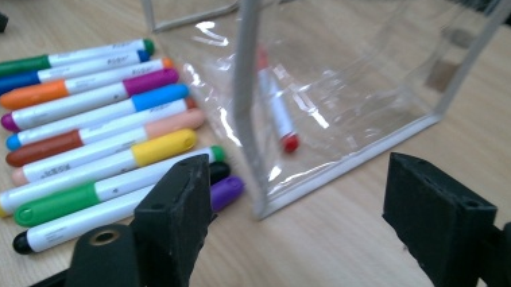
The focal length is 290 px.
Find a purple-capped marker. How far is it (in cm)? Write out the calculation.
Pixel: (227, 189)
Edge pixels: (218, 182), (231, 201)
Size in pixels = sqrt((231 - 218)^2 + (201 - 182)^2) = 23 px
Physical size: about 1.6 cm
Distance from the camera = focal length * physical size / size in pixels = 290 * 1.6 / 23 = 20.2 cm
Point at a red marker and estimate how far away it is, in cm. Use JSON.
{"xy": [270, 92], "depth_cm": 28.0}
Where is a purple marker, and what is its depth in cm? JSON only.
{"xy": [33, 116], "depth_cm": 22.1}
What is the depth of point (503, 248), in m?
0.061
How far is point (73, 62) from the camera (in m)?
0.261
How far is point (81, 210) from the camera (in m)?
0.187
